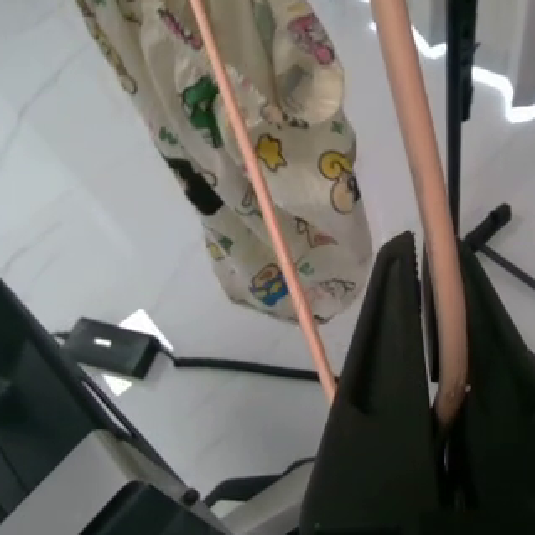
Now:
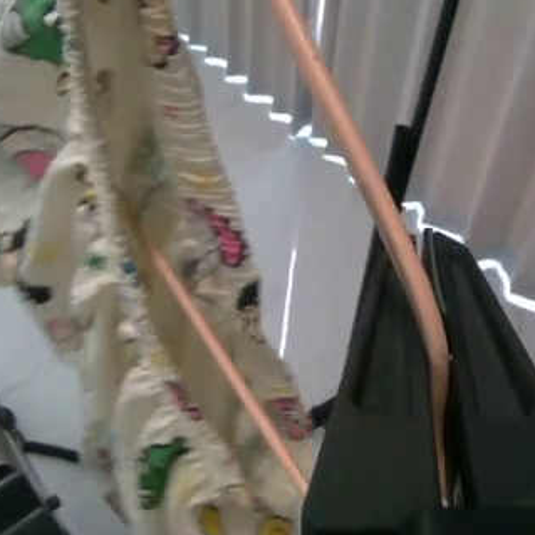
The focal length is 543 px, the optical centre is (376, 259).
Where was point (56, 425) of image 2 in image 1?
[194, 339]
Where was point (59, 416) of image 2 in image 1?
[194, 331]
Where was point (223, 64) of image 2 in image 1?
out of view
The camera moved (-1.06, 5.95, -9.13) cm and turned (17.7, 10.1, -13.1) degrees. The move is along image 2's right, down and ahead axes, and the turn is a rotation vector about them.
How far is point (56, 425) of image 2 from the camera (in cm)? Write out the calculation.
In image 1: (194, 339)
Lens distortion: too large to triangulate
Estimated depth: about 113.5 cm
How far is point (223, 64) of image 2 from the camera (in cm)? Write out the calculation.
In image 1: out of view, so can't triangulate
Estimated depth: about 230.0 cm
